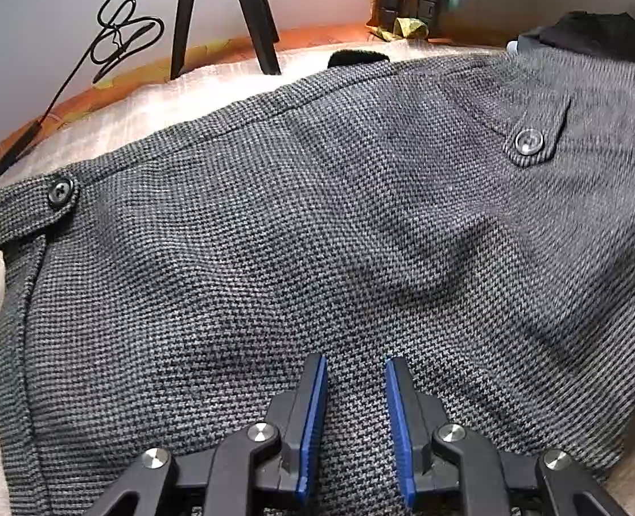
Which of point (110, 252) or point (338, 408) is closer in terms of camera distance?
point (338, 408)

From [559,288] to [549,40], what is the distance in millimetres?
291

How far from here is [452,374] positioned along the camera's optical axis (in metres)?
0.109

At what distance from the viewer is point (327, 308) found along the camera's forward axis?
124 mm

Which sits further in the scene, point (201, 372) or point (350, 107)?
point (350, 107)

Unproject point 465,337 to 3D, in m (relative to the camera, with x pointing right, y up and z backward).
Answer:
(0.054, -0.029, -0.117)

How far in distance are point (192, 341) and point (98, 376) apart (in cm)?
4.2

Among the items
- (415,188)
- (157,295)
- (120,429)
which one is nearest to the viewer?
(120,429)

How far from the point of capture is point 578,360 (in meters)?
0.098

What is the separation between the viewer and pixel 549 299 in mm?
110

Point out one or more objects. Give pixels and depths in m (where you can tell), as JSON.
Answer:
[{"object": "cable", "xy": [122, 29]}, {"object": "grey houndstooth pants", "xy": [332, 234], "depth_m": 0.135}]

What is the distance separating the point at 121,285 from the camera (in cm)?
12.8

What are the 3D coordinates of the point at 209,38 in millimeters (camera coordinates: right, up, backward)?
(-120, 231, -304)

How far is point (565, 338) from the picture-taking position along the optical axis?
102mm

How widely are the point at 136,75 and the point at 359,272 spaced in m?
0.310

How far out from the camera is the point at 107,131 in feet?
0.740

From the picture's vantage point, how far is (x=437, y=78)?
0.607 ft
